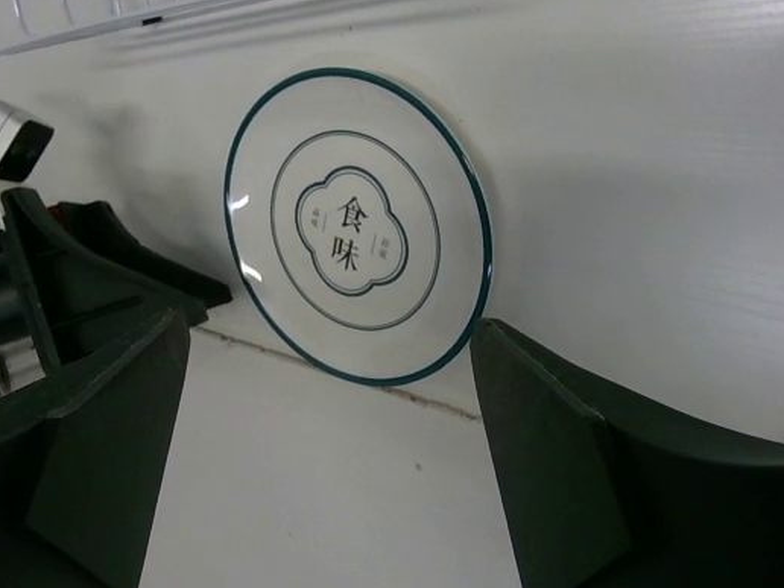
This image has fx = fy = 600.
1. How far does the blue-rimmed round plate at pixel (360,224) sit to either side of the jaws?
0.7 in right
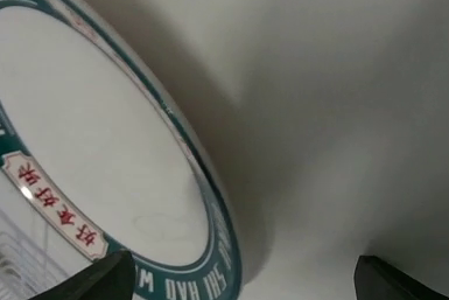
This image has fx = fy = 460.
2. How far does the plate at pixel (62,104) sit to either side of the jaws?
3.0 in left
